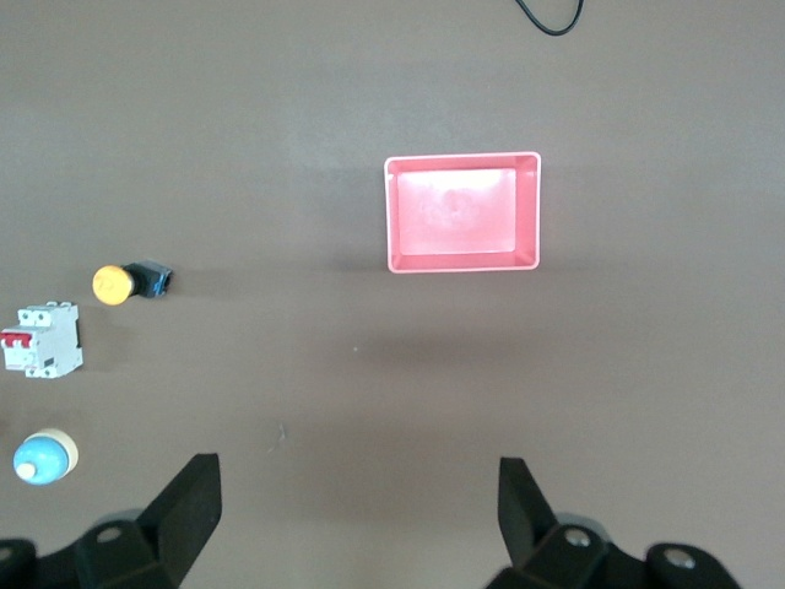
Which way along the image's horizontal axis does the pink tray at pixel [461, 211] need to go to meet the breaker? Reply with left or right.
Left.

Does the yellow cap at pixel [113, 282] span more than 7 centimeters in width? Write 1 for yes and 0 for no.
0

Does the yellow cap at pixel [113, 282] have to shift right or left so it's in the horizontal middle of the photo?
Right.

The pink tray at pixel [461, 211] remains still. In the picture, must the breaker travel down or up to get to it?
Up.

